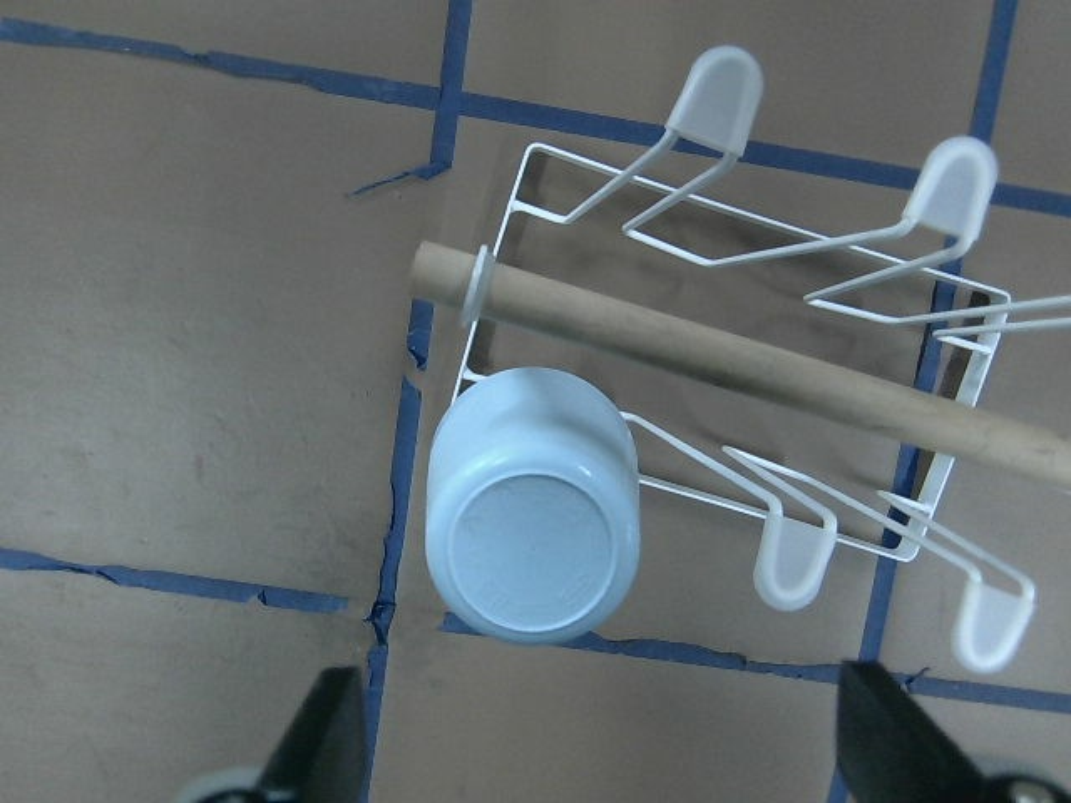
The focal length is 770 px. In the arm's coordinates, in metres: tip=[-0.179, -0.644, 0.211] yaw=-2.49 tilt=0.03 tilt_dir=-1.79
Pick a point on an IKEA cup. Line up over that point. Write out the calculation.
IKEA cup: pixel (532, 527)
Spot straight below the gripper: (581, 611)
Error right in the picture ~ -0.012 m
Error up in the picture ~ 0.023 m
Picture right, in the arm's axes = (cos(yaw), sin(yaw)) = (cos(-2.49), sin(-2.49)) = (-0.795, -0.606)
Picture up, in the arm's axes = (-sin(yaw), cos(yaw)) = (0.606, -0.795)
Move = error right * picture right + error up * picture up = -0.012 * (-0.795, -0.606) + 0.023 * (0.606, -0.795) = (0.023, -0.011) m
Goal = tip + move = (-0.179, -0.644) + (0.023, -0.011) = (-0.156, -0.655) m
Distance to move = sqrt(0.023**2 + (-0.011)**2) = 0.025 m
Lined up to begin with (within 0.02 m)? 0.025 >= 0.02, so no
